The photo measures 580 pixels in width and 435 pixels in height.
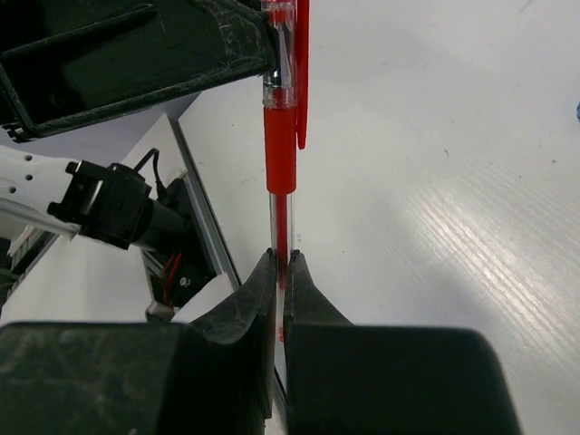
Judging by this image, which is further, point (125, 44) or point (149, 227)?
point (149, 227)

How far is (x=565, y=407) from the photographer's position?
0.658 feet

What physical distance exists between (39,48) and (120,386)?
11.7 cm

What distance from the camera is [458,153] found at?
297mm

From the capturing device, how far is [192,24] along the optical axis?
99mm

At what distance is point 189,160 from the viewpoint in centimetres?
56.5

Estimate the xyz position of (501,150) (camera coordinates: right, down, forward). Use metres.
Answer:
(0.159, -0.050, 0.276)

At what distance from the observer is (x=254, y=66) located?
10.0cm

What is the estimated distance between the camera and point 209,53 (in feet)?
0.328

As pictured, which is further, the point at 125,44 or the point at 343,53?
the point at 343,53

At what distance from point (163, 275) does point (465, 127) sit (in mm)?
389

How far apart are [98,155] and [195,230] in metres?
0.353

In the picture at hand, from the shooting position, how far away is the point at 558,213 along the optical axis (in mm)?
237

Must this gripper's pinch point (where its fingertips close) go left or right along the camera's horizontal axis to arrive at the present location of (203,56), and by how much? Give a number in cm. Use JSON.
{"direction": "left", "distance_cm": 2.1}

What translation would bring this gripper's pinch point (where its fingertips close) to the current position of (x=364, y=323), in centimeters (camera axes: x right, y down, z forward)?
(6.0, 6.9, 14.0)

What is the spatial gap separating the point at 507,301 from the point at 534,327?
0.069 ft

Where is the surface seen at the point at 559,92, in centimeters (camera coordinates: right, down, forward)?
(19.8, -9.2, 26.6)

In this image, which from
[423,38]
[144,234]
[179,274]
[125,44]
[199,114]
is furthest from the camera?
[199,114]

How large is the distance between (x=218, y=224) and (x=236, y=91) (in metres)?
0.226

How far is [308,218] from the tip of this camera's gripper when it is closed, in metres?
0.219

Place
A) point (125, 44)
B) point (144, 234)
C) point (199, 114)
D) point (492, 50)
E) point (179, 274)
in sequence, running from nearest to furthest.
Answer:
point (125, 44) < point (492, 50) < point (144, 234) < point (179, 274) < point (199, 114)

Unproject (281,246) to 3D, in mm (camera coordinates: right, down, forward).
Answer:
(-7, 13, 142)

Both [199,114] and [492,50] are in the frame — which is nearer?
[492,50]

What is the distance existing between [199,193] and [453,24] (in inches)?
14.38

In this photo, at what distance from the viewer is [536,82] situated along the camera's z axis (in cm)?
28.0

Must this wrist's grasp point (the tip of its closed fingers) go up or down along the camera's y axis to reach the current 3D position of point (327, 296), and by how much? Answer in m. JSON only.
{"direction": "down", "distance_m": 0.054}

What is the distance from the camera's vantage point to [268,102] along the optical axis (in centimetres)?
11.5
